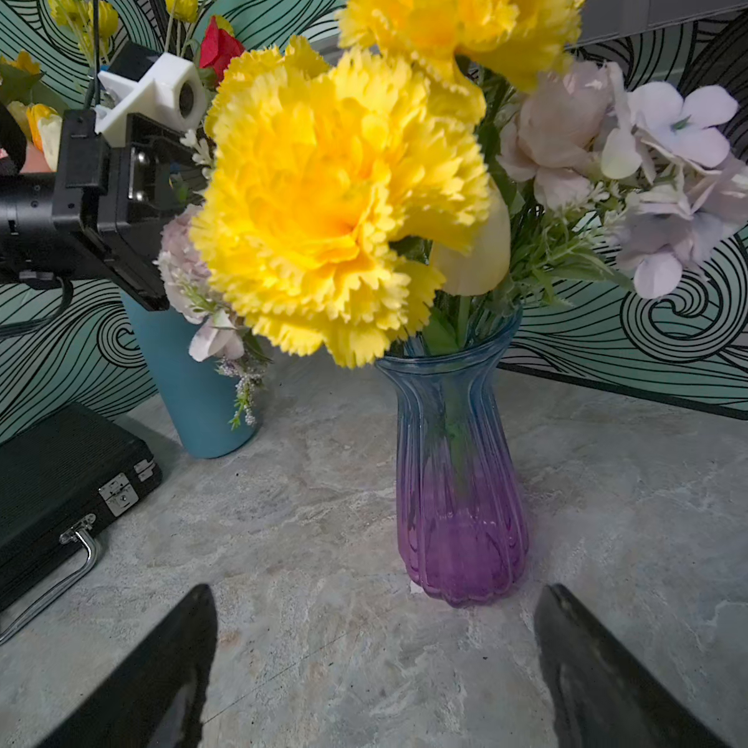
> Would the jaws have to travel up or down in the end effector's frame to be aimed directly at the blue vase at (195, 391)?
down
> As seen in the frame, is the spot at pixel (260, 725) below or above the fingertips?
Below
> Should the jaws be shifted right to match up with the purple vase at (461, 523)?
Yes
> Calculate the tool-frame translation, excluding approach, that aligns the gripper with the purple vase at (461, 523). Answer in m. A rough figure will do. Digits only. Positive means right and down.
[0.06, 0.13]
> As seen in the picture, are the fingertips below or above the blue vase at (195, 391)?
Below
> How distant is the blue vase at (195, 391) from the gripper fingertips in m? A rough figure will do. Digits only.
0.45
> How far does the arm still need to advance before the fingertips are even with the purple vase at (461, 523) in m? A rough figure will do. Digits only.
0.16
